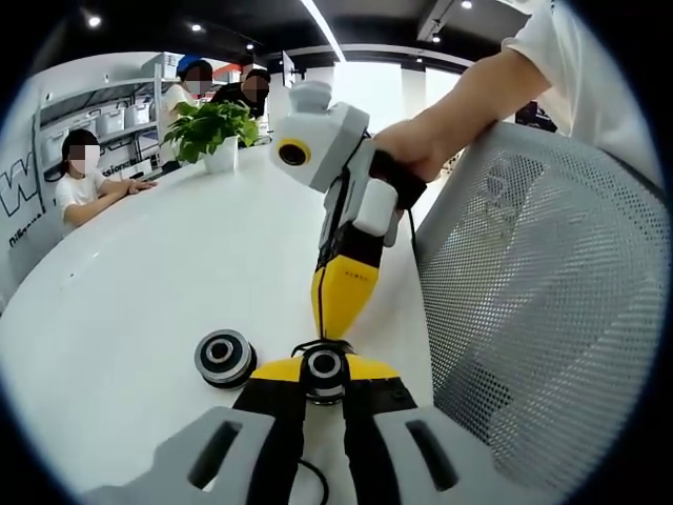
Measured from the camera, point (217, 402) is 10.8 cm away.
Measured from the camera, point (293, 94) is 13.8 cm away.
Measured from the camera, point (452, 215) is 22.2 cm away.
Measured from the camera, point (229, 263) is 23.7 cm away.
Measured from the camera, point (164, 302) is 18.0 cm away.
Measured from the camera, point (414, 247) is 27.0 cm away.
